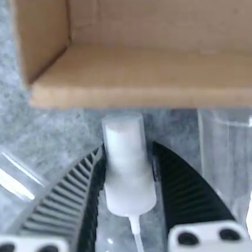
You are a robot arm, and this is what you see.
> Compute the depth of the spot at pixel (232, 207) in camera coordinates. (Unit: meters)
0.132 meters from the camera.
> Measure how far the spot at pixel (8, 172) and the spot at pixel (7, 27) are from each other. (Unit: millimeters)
Approximately 68 millimeters.
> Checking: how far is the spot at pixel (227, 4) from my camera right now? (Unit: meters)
I'd say 0.095 meters.
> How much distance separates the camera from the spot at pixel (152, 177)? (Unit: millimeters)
Maybe 122 millimeters.
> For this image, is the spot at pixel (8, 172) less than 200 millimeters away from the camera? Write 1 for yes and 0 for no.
1
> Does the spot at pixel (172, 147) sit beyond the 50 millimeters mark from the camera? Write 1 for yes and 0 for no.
1
